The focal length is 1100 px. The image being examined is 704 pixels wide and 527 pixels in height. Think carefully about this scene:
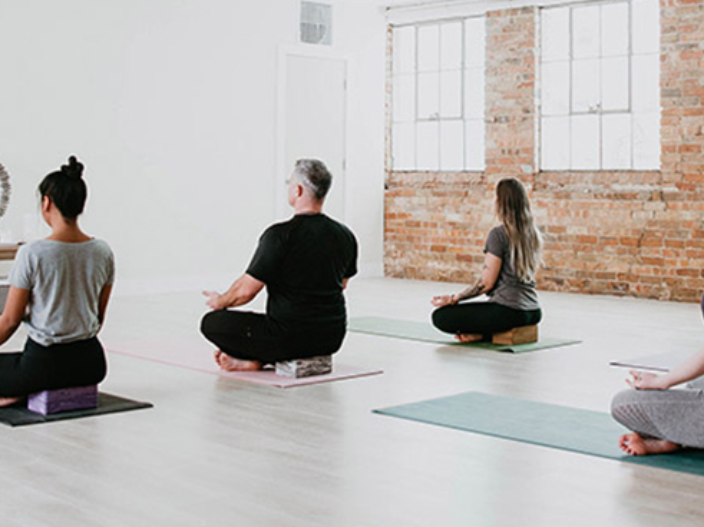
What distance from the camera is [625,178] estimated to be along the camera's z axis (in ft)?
31.0

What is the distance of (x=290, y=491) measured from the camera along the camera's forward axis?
339 cm

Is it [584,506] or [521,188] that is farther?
[521,188]

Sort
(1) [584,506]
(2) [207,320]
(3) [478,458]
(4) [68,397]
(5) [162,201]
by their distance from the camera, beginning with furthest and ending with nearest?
(5) [162,201], (2) [207,320], (4) [68,397], (3) [478,458], (1) [584,506]

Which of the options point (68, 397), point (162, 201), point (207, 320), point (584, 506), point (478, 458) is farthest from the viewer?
point (162, 201)

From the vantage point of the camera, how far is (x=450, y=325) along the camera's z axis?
21.4 feet

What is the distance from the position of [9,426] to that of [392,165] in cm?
763

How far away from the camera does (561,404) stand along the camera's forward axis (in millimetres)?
4728

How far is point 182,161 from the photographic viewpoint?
32.9 feet

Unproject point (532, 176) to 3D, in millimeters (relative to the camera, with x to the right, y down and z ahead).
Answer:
(1678, -806, 10137)

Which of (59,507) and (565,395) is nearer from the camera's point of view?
(59,507)

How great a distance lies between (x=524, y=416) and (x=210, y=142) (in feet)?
20.7

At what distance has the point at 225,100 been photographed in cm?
1030

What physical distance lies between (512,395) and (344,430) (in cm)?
100

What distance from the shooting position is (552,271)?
10044 mm

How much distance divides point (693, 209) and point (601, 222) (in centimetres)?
89

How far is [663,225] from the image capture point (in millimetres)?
9199

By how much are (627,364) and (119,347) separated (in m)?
2.86

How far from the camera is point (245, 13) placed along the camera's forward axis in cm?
1036

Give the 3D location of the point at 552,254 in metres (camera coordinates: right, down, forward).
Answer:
(1.84, -0.09, 10.03)

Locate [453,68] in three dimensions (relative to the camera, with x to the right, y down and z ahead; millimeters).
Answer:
(1020, -1959, 10961)

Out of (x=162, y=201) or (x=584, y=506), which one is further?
(x=162, y=201)

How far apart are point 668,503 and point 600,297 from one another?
21.2ft
